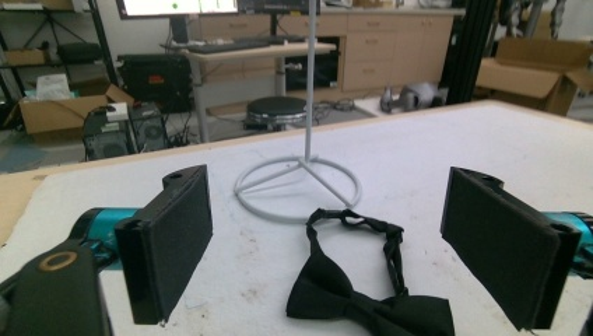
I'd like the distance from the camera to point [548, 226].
2.5in
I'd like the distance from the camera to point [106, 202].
12.3in
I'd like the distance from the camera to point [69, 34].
96.6in
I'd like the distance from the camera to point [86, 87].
88.3in
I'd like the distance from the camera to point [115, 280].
8.6in
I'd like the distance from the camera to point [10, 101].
91.3in
